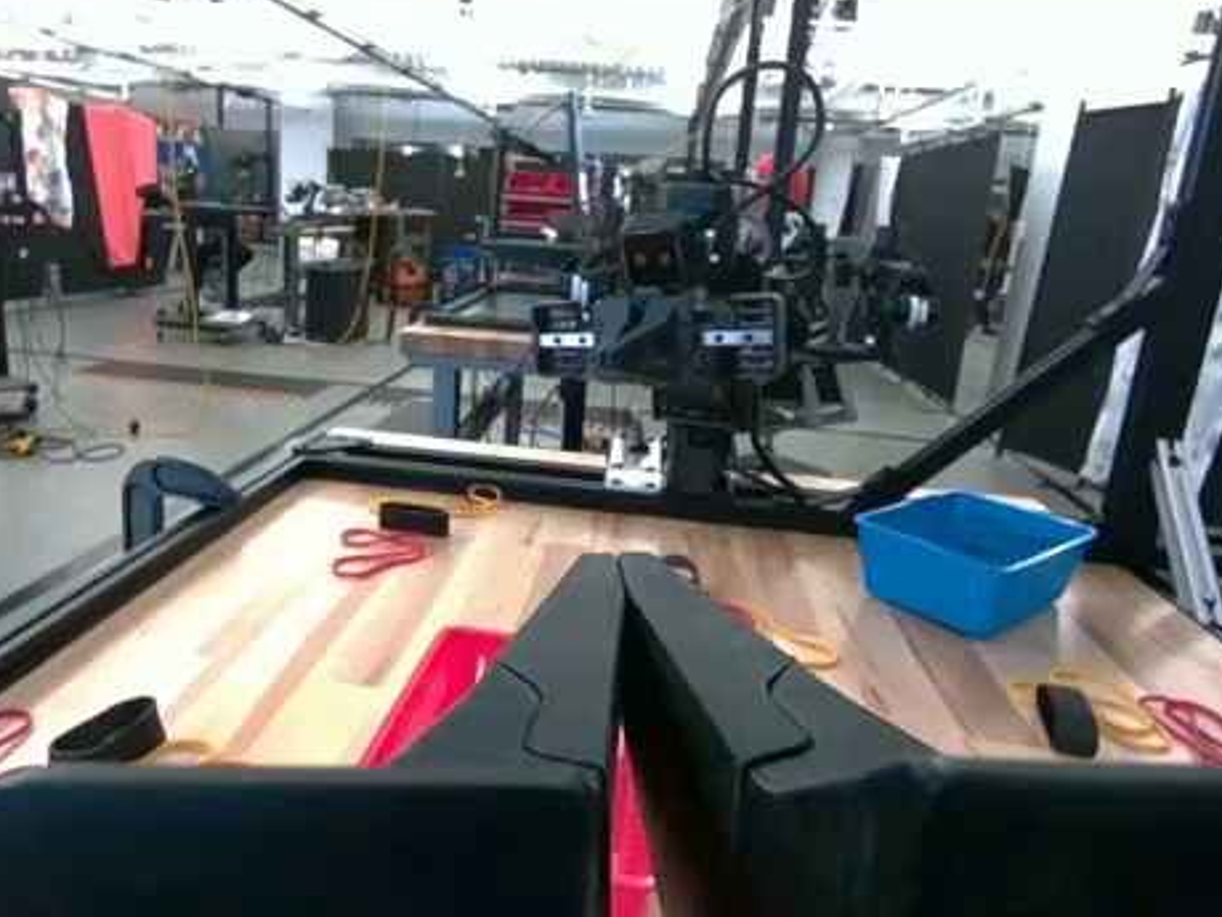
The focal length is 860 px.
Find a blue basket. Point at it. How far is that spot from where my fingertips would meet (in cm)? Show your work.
Where the fingertips would meet: pixel (624, 596), depth: about 11.0 cm
Blue basket: pixel (978, 575), depth: about 56.1 cm
Forward = object depth - fingertip depth = 56.1 - 11.0 = 45.1 cm
Right of the fingertips: about 27.4 cm
Down from the fingertips: about 6.6 cm
Straight-line distance = sqrt(forward^2 + right^2 + down^2) = sqrt(45.1^2 + 27.4^2 + 6.6^2) = 53.2 cm
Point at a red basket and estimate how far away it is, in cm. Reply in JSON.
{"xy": [466, 649], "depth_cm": 41.1}
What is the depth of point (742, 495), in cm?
79.4
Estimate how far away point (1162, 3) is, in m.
3.74
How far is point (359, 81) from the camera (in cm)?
461.1
